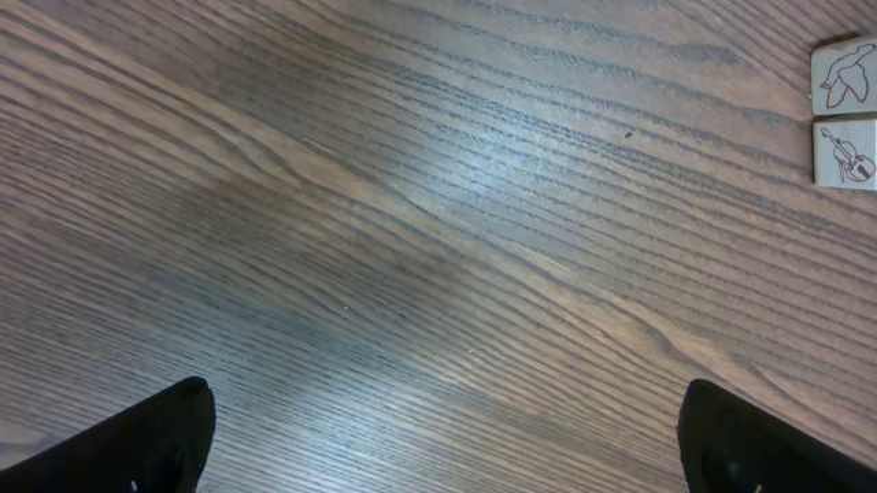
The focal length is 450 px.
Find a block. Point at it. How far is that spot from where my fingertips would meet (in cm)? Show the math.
Where the fingertips would meet: pixel (435, 405), depth ≈ 9.5 cm
Block: pixel (844, 60), depth ≈ 18.6 cm
Forward = object depth − fingertip depth = 18.6 − 9.5 = 9.1 cm
Right of the fingertips ≈ 17.2 cm
Down from the fingertips ≈ -11.3 cm
Straight-line distance = √(forward² + right² + down²) = √(9.1² + 17.2² + (-11.3)²) = 22.5 cm
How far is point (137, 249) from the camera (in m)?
0.180
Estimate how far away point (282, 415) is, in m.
0.204
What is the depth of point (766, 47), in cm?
19.7
